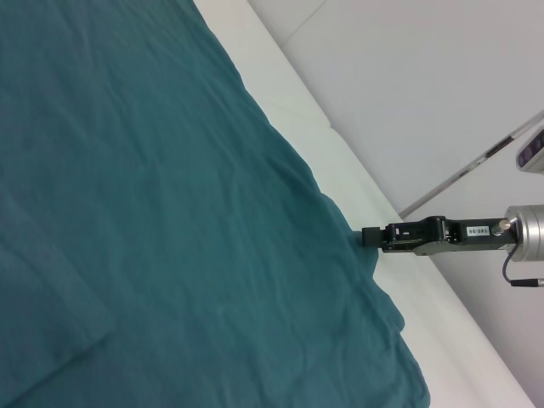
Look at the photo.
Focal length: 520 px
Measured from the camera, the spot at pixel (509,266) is 0.761 meters away.
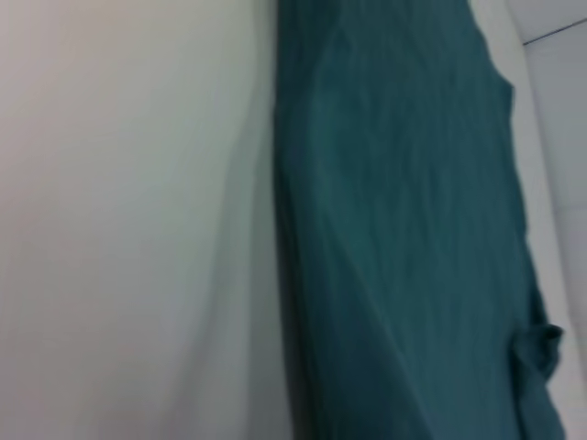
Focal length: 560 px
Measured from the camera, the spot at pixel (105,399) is 0.146 meters away.
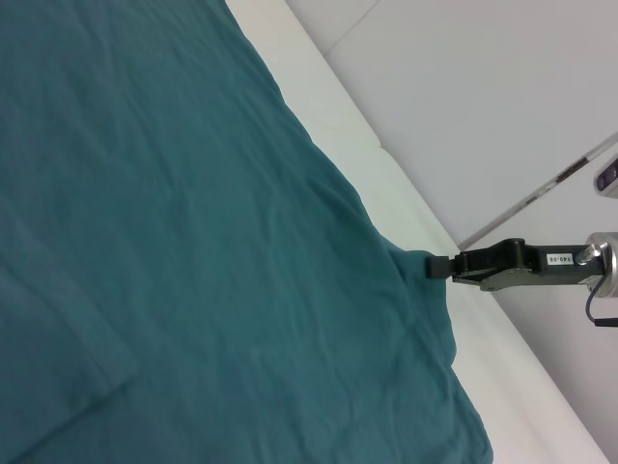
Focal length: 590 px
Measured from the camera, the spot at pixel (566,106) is 0.760 meters away.
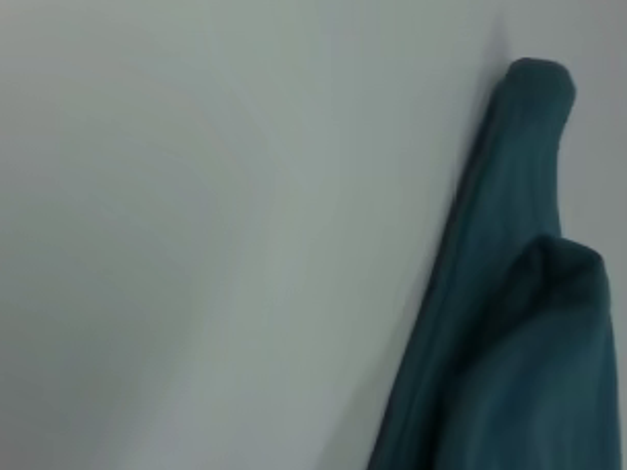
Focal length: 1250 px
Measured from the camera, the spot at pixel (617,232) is 0.525 meters away.
